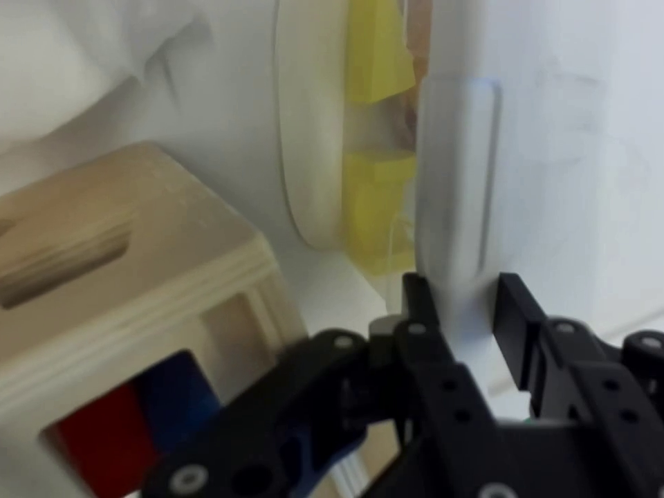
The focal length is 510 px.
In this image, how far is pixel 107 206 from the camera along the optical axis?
158 millimetres

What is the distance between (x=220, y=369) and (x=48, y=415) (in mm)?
36

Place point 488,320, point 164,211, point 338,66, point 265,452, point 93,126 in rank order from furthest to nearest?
point 338,66 > point 93,126 > point 488,320 > point 164,211 > point 265,452

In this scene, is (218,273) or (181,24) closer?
(218,273)

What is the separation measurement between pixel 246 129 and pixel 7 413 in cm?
17.6

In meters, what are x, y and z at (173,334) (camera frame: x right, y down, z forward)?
(-0.033, 0.018, 0.109)

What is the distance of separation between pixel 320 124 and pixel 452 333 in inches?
5.69

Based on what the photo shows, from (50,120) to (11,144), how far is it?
0.014 meters

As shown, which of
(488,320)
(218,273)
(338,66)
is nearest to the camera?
(218,273)

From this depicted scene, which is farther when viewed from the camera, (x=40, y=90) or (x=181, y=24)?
(x=181, y=24)

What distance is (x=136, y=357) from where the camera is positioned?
0.108 meters

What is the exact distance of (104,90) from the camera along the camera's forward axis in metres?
0.183

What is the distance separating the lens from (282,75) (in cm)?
24.7

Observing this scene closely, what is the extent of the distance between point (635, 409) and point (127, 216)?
0.433 ft

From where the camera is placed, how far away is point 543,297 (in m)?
0.211

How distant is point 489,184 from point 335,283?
16.6cm

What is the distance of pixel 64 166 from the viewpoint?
8.54 inches

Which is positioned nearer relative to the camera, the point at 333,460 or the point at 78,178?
the point at 333,460

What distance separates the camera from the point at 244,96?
9.53 inches

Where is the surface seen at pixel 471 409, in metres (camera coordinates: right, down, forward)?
(0.025, 0.029, 0.089)

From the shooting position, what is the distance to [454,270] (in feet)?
0.502

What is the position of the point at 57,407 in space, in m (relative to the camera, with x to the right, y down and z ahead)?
(-0.056, 0.032, 0.108)

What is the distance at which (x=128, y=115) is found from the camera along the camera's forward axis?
0.730 feet
